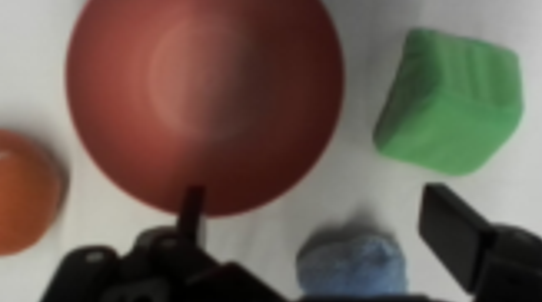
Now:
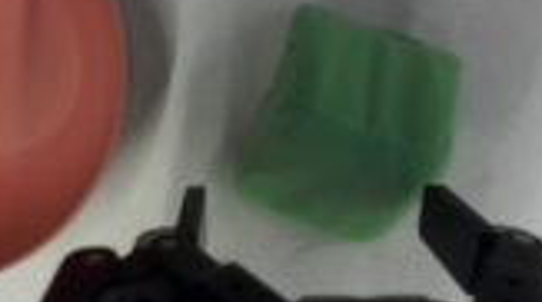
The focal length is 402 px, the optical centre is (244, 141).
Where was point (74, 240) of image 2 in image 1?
hidden
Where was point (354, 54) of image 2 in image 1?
[458, 56]
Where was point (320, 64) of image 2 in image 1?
[441, 64]
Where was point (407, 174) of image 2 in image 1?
[498, 122]
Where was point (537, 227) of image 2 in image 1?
out of view
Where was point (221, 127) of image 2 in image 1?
[362, 108]
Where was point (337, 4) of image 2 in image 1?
[434, 24]
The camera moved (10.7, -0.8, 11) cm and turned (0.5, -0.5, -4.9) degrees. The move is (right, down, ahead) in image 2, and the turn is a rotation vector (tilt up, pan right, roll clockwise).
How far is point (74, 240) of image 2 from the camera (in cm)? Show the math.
Match in image 1: hidden, so can't triangulate
Estimated depth: about 21.2 cm
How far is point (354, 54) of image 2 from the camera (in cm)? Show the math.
Match in image 1: (458, 56)
Lens distortion: small
With the camera's turn undone = (458, 56) rotated by (-0.5, 0.5, 4.9) degrees = (469, 78)
Shift in x = 469 - 354 = 115 px
Pixels from centre = 469 - 244 = 225 px
Depth = (focal length * move right - pixels from centre * move ahead) / shift = (402 * 10.7 - 225 * 11) / 115 = (4301.4 - 2475) / 115 = 1826.4 / 115 = 15.9 cm
